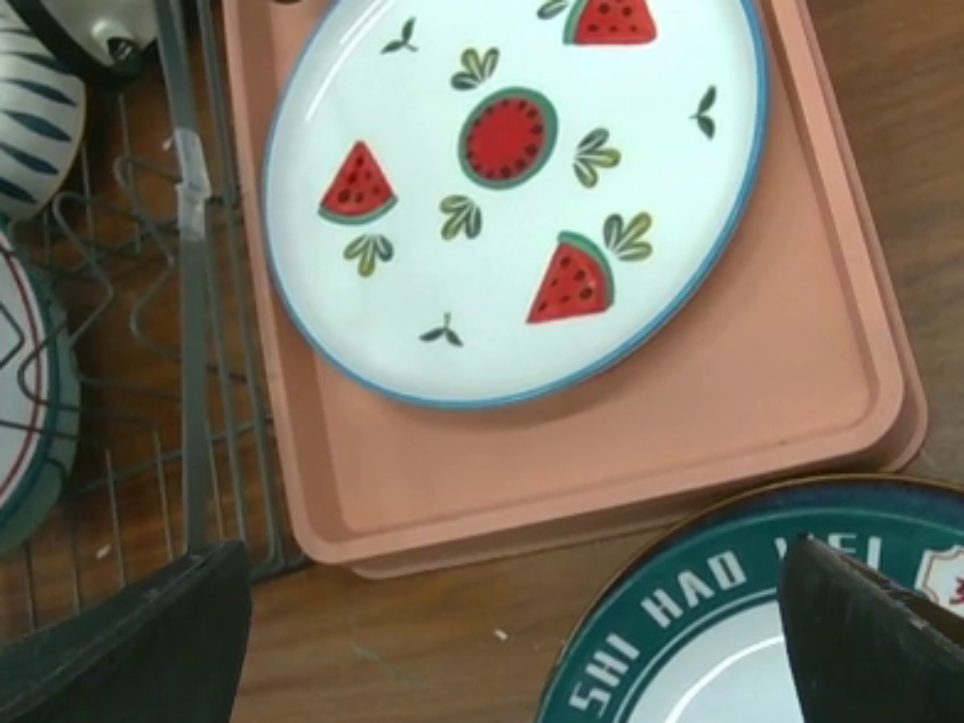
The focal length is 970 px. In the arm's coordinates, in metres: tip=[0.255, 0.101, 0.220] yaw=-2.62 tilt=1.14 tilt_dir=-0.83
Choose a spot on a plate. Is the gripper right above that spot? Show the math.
Plate: pixel (514, 151)
Going straight down, the gripper lands at: (763, 608)
Offset right in the picture ~ -0.081 m
Offset up in the picture ~ 0.171 m
Picture right, in the arm's axes = (cos(yaw), sin(yaw)) = (cos(-2.62), sin(-2.62)) = (-0.867, -0.498)
Picture up, in the arm's axes = (-sin(yaw), cos(yaw)) = (0.498, -0.867)
Move = offset right * picture right + offset up * picture up = -0.081 * (-0.867, -0.498) + 0.171 * (0.498, -0.867) = (0.155, -0.108) m
Target = tip + move = (0.255, 0.101) + (0.155, -0.108) = (0.410, -0.007) m
Length of the move = sqrt(0.155**2 + (-0.108)**2) = 0.189 m
Lined up (within 0.02 m)? 0.189 >= 0.02, so no
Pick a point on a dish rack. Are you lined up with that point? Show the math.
Dish rack: pixel (136, 250)
Going straight down, the gripper lands at: (763, 608)
Offset right in the picture ~ -0.298 m
Offset up in the picture ~ 0.180 m
Picture right, in the arm's axes = (cos(yaw), sin(yaw)) = (cos(-2.62), sin(-2.62)) = (-0.867, -0.498)
Picture up, in the arm's axes = (-sin(yaw), cos(yaw)) = (0.498, -0.867)
Move = offset right * picture right + offset up * picture up = -0.298 * (-0.867, -0.498) + 0.180 * (0.498, -0.867) = (0.348, -0.008) m
Target = tip + move = (0.255, 0.101) + (0.348, -0.008) = (0.603, 0.093) m
Length of the move = sqrt(0.348**2 + (-0.008)**2) = 0.348 m
Lined up (within 0.02 m)? 0.348 >= 0.02, so no
